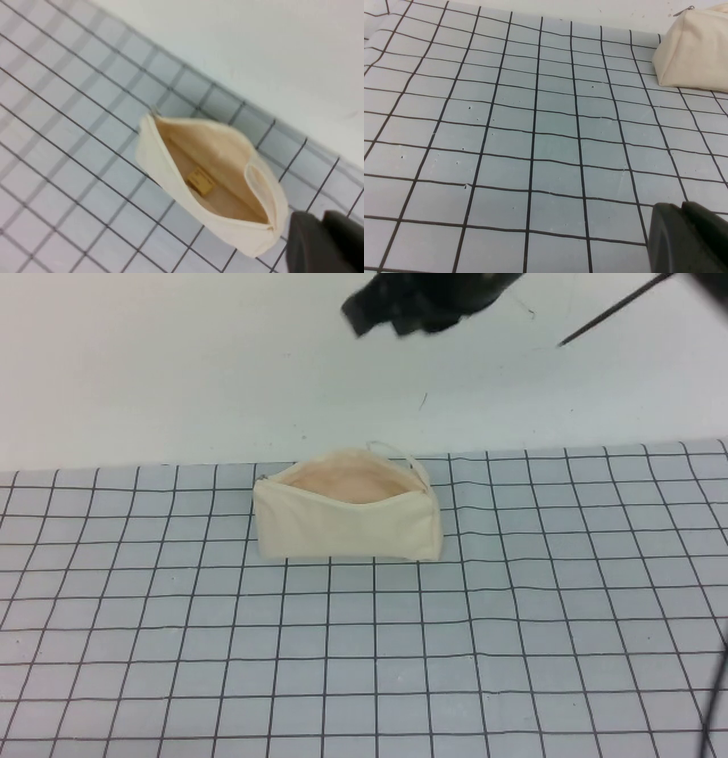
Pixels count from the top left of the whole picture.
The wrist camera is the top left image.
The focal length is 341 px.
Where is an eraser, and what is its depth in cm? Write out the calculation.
Position in the image: (200, 182)
Opposite edges: (191, 173), (210, 190)
Span in the image = √((210 − 191)² + (190 − 173)²) = 25 px
True span ≈ 3.5 cm
Depth = focal length × true span / span in the image = 341 × 3.5 / 25 = 47.7 cm
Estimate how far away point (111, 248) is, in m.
0.449
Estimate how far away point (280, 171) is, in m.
0.506
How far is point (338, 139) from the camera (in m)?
0.471
